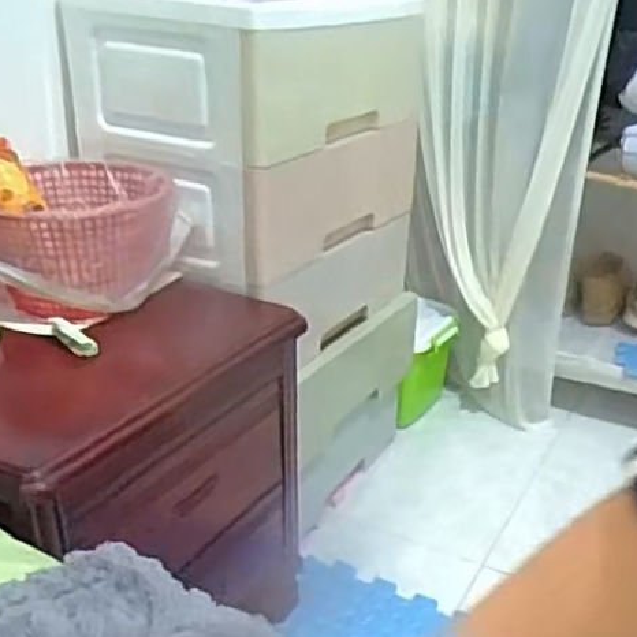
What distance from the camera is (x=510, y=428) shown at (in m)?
1.671

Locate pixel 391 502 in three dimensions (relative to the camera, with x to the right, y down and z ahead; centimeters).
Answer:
(12.5, 31.5, 143.7)

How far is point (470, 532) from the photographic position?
1404 millimetres

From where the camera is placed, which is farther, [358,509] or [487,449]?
[487,449]

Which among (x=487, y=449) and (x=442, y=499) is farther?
(x=487, y=449)

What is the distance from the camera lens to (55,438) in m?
1.016

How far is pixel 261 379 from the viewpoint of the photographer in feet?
3.345

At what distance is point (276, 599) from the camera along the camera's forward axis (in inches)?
46.71

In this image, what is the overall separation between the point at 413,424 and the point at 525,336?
0.964 feet

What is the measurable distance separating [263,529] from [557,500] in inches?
27.28

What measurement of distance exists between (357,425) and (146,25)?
76.3 centimetres

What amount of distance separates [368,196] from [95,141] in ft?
1.308

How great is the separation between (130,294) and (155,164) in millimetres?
192

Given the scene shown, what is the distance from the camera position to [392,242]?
1445 millimetres

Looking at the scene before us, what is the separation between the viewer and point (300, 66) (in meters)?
1.122

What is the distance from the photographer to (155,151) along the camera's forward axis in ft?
3.584

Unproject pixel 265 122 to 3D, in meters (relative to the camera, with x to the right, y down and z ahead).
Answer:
(-0.067, -0.255, 1.172)

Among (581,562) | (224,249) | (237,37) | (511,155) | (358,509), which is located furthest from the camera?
(511,155)

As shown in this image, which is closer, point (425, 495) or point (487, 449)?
point (425, 495)

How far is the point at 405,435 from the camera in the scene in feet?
5.272

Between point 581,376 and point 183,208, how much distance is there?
0.911 m

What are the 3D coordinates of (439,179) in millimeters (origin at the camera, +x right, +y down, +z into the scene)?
(216, -244, 1533)

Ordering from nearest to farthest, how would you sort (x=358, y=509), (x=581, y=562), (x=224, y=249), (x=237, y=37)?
(x=581, y=562)
(x=237, y=37)
(x=224, y=249)
(x=358, y=509)
